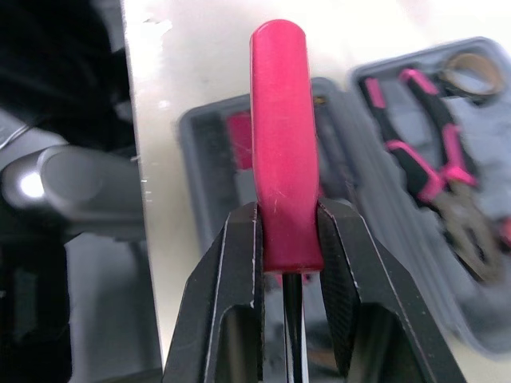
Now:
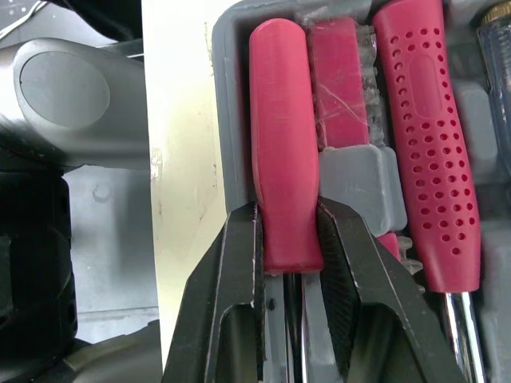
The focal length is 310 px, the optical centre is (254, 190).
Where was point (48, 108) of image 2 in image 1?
[61, 189]
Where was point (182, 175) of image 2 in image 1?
[164, 203]
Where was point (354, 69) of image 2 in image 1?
[247, 134]
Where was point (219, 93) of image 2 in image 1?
[182, 152]
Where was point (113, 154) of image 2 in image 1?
[105, 221]
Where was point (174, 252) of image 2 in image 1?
[161, 248]
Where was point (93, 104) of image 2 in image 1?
[92, 185]
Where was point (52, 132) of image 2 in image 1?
[63, 205]
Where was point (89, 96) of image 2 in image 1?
[89, 180]
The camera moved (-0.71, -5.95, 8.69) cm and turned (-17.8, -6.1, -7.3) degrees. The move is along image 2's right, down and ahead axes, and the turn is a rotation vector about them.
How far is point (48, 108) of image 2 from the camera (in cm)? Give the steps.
In image 1: (61, 189)
Lens distortion: small
With the camera's turn undone = (61, 189) rotated by (17.8, 6.1, 7.3) degrees = (102, 69)
Shift in x = 102 - 48 = 54 px
Pixels from centre = 102 - 254 = -152 px
Depth = (focal length · move right - pixels from centre · move ahead) / shift = (310 · (-0.71) - (-152) · 8.69) / 54 = (-220.1 - (-1320.88)) / 54 = 1100.78 / 54 = 20.4 cm
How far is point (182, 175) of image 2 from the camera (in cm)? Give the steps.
In image 1: (164, 203)
Lens distortion: small
With the camera's turn undone = (164, 203) rotated by (17.8, 6.1, 7.3) degrees = (201, 96)
Shift in y = 96 - 175 = -79 px
Pixels from centre = 96 - 190 = -94 px
Depth = (focal length · move down - pixels from centre · move ahead) / shift = (310 · (-5.95) - (-94) · 8.69) / (-79) = (-1844.5 - (-816.86)) / (-79) = -1027.64 / (-79) = 13.0 cm
